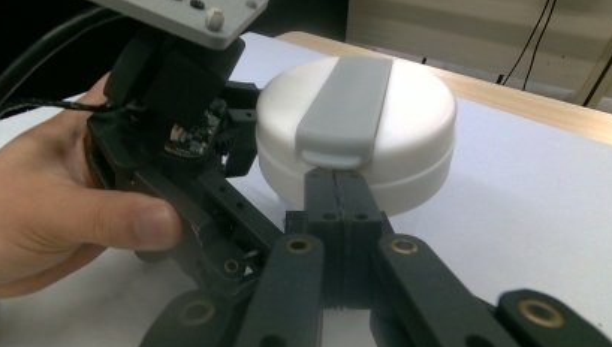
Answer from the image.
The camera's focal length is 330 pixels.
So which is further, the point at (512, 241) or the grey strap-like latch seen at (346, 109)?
the point at (512, 241)
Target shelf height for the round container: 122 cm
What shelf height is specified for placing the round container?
122 cm
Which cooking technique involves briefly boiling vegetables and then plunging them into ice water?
Blanching
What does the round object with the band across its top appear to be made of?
It appears to be made of plastic.
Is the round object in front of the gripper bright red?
No, it is not.
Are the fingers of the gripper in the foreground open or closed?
Closed
